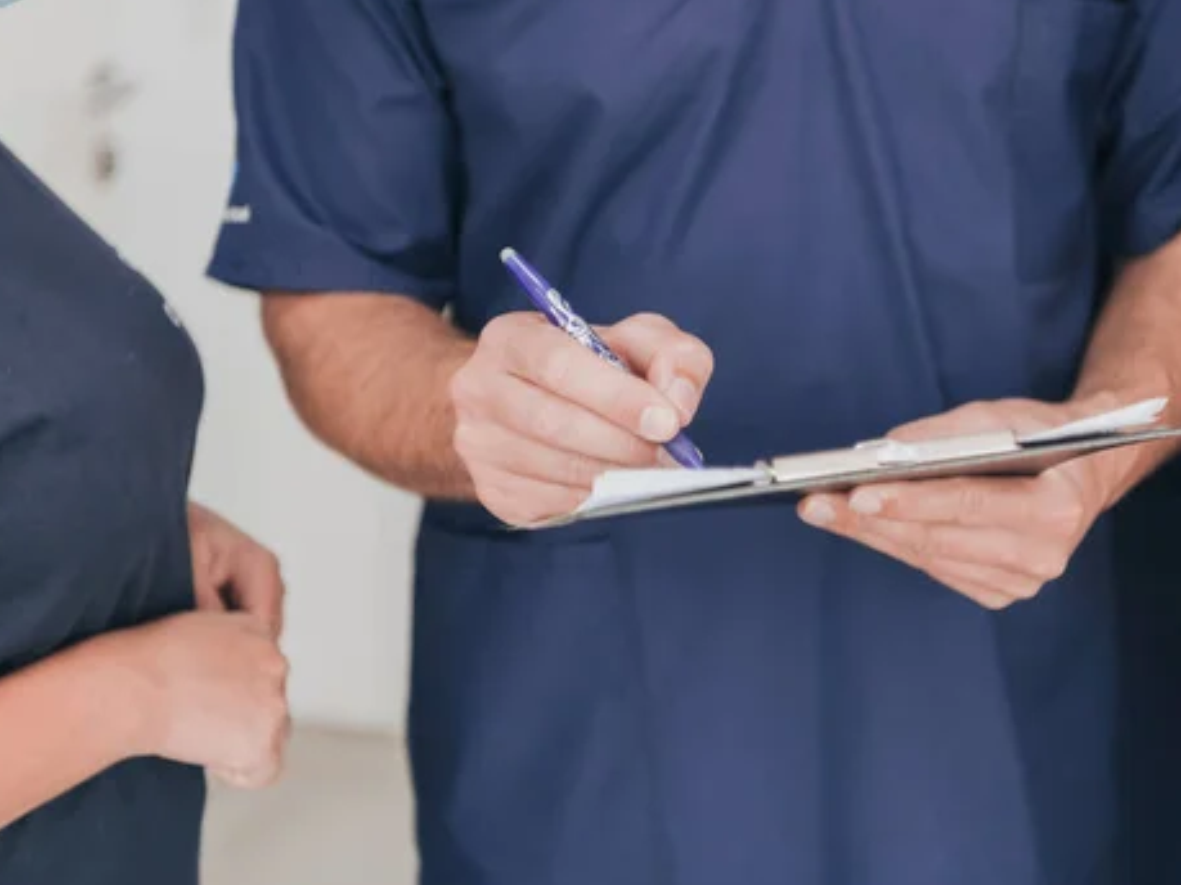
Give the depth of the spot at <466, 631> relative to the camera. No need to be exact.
61 in, roughly.
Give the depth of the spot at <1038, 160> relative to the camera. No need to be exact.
59 in, roughly.
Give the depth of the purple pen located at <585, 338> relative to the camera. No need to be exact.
47 in, roughly.
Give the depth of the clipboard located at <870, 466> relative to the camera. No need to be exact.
46 in, roughly.
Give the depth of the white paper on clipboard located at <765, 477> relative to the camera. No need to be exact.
45 in, roughly.
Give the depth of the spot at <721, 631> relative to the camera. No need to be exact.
59 in, roughly.
